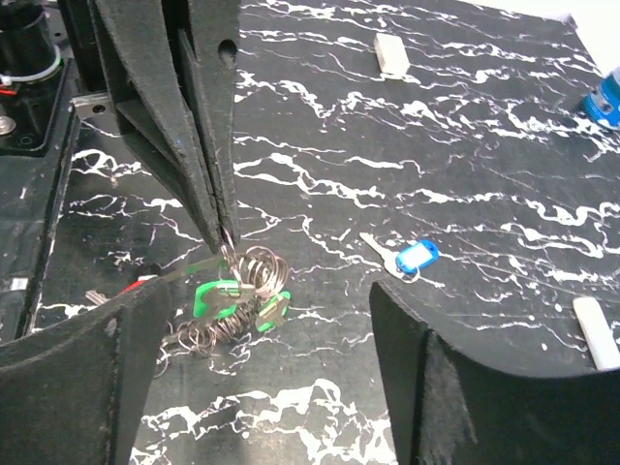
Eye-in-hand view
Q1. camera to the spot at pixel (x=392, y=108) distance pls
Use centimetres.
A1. I'd say 48.9 cm.

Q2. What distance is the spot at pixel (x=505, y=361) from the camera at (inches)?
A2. Close to 2.8 in.

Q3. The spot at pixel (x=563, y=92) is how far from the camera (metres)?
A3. About 0.605 m.

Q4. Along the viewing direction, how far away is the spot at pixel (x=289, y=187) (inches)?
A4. Around 15.4 in.

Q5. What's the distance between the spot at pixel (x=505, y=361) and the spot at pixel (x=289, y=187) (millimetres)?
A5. roughly 331 mm

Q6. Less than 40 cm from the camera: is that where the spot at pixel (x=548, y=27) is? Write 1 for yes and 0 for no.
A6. 0

